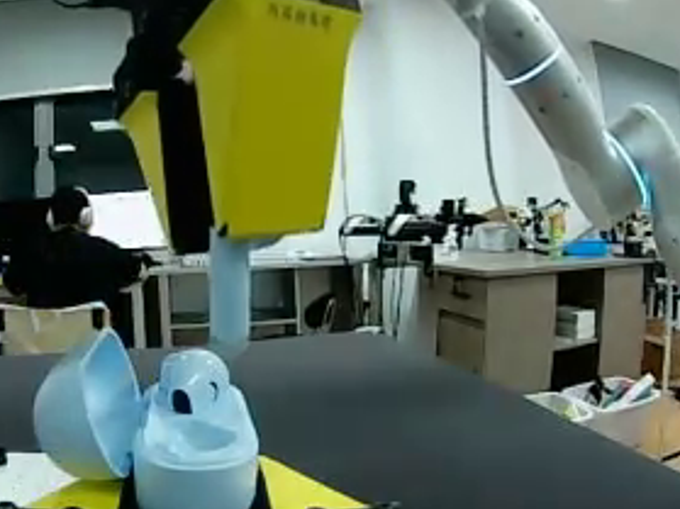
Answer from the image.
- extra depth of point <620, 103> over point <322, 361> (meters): 3.06
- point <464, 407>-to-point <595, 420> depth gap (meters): 1.10
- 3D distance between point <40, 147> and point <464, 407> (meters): 2.91
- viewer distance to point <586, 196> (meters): 0.65
